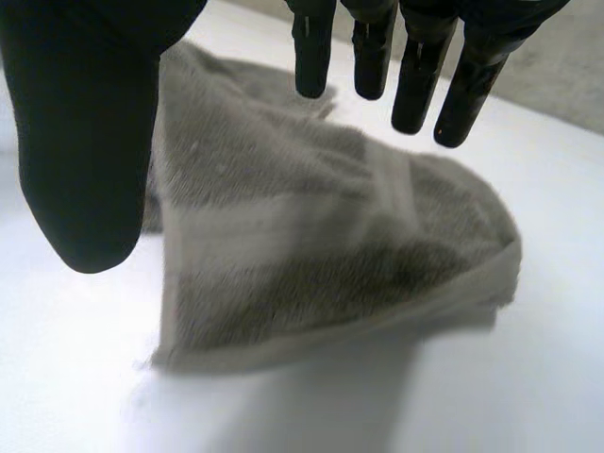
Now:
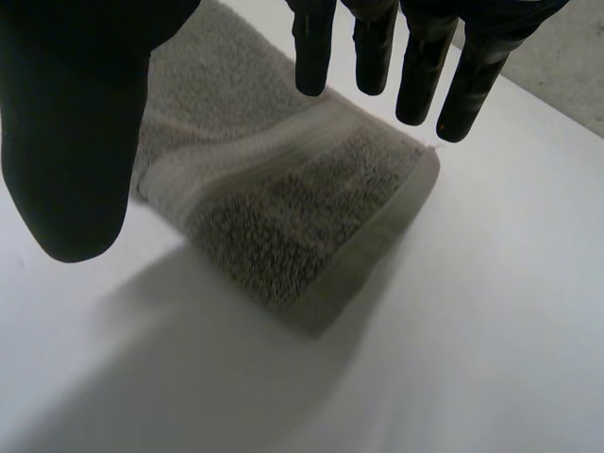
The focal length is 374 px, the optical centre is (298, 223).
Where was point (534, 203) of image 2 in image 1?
out of view
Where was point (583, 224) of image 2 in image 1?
out of view
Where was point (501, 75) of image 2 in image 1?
[586, 129]
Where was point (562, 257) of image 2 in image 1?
out of view
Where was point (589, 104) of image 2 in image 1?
out of view
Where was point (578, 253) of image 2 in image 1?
out of view
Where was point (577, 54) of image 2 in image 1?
out of view
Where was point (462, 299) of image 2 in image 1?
out of view
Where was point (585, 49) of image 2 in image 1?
out of view
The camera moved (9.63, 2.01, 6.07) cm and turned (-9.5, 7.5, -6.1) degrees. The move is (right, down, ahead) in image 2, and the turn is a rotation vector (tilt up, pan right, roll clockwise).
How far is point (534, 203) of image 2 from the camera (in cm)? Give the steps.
Match in image 1: out of view, so can't triangulate
Depth ≈ 39.0 cm
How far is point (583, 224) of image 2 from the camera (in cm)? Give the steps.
Match in image 1: out of view, so can't triangulate
Depth ≈ 39.1 cm
